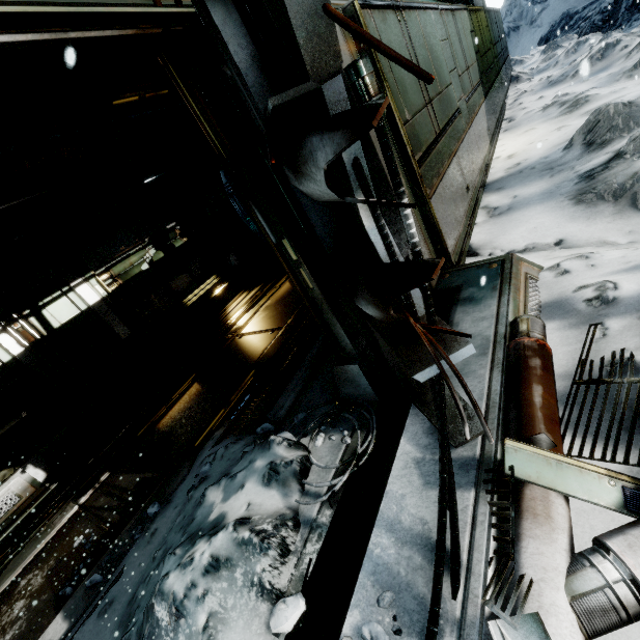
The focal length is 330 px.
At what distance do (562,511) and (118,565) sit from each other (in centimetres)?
389

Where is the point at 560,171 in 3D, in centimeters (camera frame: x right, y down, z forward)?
(366, -226, 501)

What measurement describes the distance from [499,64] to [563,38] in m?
9.38

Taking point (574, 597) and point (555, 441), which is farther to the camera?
point (555, 441)

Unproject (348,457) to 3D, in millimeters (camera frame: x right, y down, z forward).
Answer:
(203, 1004, 2429)

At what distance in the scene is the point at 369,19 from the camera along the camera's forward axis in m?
2.92

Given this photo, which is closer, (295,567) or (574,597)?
(574,597)

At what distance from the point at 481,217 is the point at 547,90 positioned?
360 inches

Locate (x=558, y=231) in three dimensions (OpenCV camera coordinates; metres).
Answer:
(2.90, -1.08, 4.01)

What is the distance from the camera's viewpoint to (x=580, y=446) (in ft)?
6.11

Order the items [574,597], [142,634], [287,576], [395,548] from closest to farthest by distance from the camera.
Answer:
1. [574,597]
2. [395,548]
3. [287,576]
4. [142,634]

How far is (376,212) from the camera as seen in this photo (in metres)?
1.51

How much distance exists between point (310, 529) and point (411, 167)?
3345 mm

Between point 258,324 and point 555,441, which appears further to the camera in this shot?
point 258,324

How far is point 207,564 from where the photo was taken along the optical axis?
6.50 feet

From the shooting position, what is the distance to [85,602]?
123 inches

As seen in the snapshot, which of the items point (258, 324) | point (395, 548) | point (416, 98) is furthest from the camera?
point (258, 324)

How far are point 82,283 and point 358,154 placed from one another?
9.10 m

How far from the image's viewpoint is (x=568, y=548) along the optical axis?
4.91 feet

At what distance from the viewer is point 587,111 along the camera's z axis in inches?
265

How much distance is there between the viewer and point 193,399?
18.1 feet

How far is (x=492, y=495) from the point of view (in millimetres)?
1768

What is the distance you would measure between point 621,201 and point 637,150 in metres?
0.77
